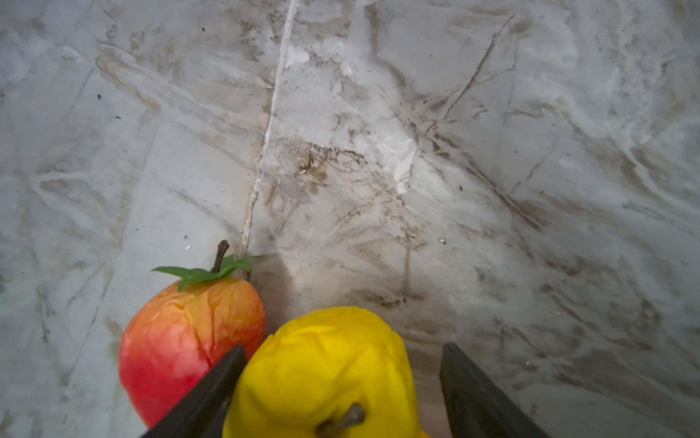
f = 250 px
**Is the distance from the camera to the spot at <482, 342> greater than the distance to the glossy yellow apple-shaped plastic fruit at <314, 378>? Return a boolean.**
True

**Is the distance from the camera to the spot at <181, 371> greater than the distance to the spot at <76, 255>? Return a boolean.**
False

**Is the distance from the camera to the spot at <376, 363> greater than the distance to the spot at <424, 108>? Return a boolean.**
False

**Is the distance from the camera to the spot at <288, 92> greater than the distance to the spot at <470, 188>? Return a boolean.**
True

